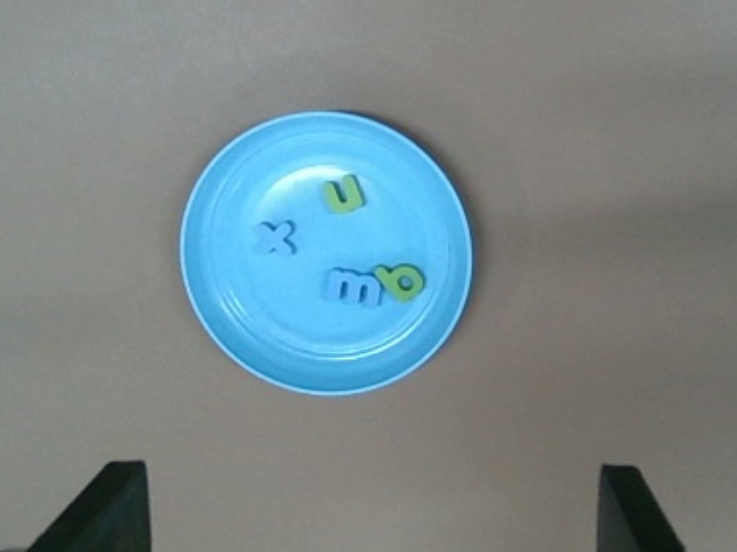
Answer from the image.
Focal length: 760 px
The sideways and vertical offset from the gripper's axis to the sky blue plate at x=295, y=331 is 8 centimeters left and 5 centimeters down.
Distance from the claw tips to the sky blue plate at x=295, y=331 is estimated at 40 centimeters.
